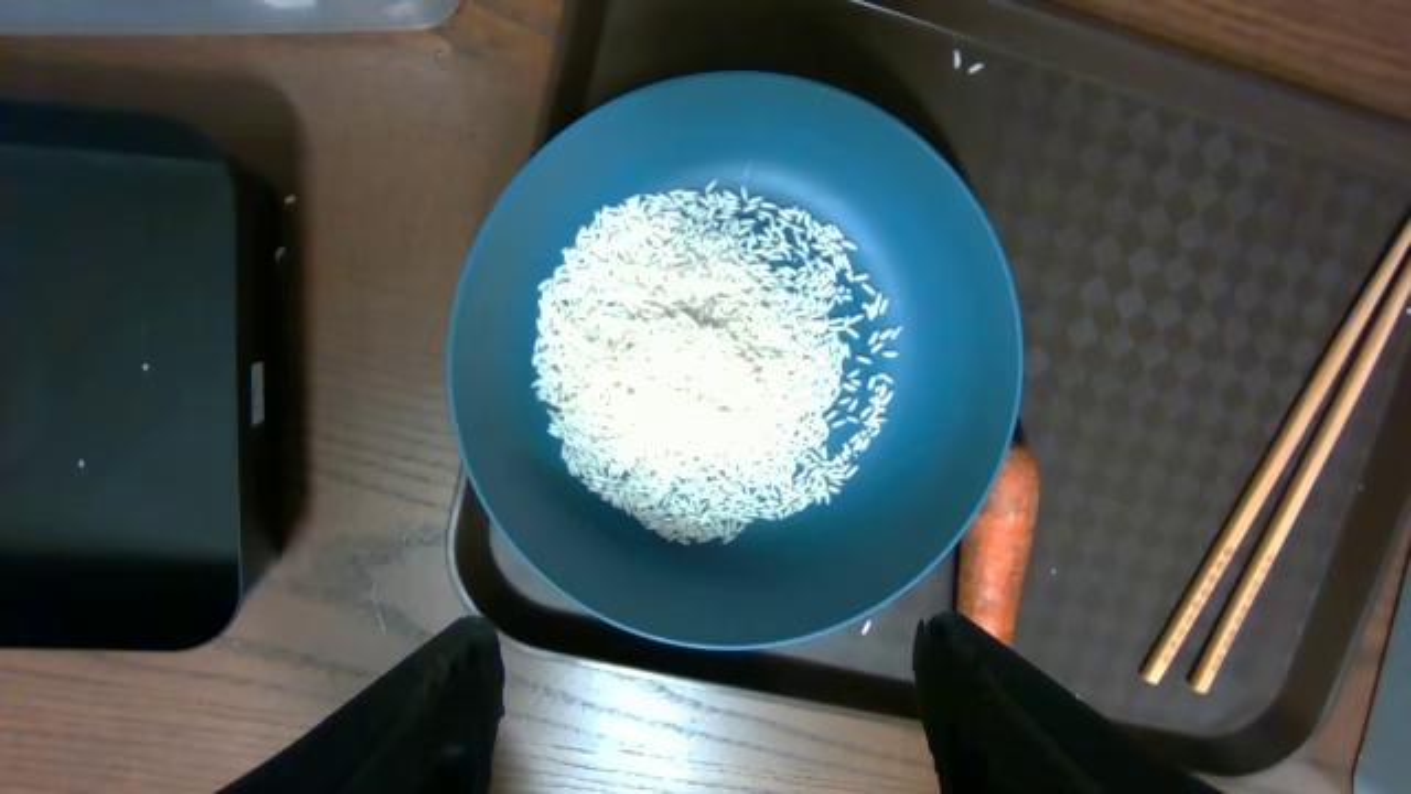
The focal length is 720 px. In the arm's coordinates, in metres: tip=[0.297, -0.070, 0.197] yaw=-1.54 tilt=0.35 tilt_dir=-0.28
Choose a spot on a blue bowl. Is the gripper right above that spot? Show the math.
Blue bowl: at (772, 133)
Going straight down, the gripper lands at: (652, 421)
Error right in the image: about 0.044 m
Error up in the image: about 0.111 m
Image right, in the arm's axes = (cos(yaw), sin(yaw)) = (cos(-1.54), sin(-1.54)) = (0.031, -1.000)
Image up, in the arm's axes = (-sin(yaw), cos(yaw)) = (1.000, 0.031)
Move = error right * image right + error up * image up = 0.044 * (0.031, -1.000) + 0.111 * (1.000, 0.031) = (0.112, -0.041) m
New position = tip + move = (0.297, -0.070) + (0.112, -0.041) = (0.409, -0.111) m
Distance to move = sqrt(0.112^2 + (-0.041)^2) = 0.119 m
Lined up (within 0.02 m)? 0.119 >= 0.02, so no
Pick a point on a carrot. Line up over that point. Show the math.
Carrot: at (997, 543)
Going straight down, the gripper lands at: (652, 421)
Error right in the image: about 0.140 m
Error up in the image: about -0.048 m
Image right, in the arm's axes = (cos(yaw), sin(yaw)) = (cos(-1.54), sin(-1.54)) = (0.031, -1.000)
Image up, in the arm's axes = (-sin(yaw), cos(yaw)) = (1.000, 0.031)
Move = error right * image right + error up * image up = 0.140 * (0.031, -1.000) + (-0.048) * (1.000, 0.031) = (-0.044, -0.141) m
New position = tip + move = (0.297, -0.070) + (-0.044, -0.141) = (0.253, -0.211) m
Distance to move = sqrt((-0.044)^2 + (-0.141)^2) = 0.148 m
Lined up already (within 0.02 m)? 0.148 >= 0.02, so no
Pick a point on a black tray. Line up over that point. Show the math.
Black tray: at (1193, 195)
Going straight down, the gripper lands at: (652, 421)
Error right in the image: about 0.233 m
Error up in the image: about 0.097 m
Image right, in the arm's axes = (cos(yaw), sin(yaw)) = (cos(-1.54), sin(-1.54)) = (0.031, -1.000)
Image up, in the arm's axes = (-sin(yaw), cos(yaw)) = (1.000, 0.031)
Move = error right * image right + error up * image up = 0.233 * (0.031, -1.000) + 0.097 * (1.000, 0.031) = (0.104, -0.230) m
New position = tip + move = (0.297, -0.070) + (0.104, -0.230) = (0.401, -0.300) m
Distance to move = sqrt(0.104^2 + (-0.230)^2) = 0.252 m
Lined up already (within 0.02 m)? 0.252 >= 0.02, so no
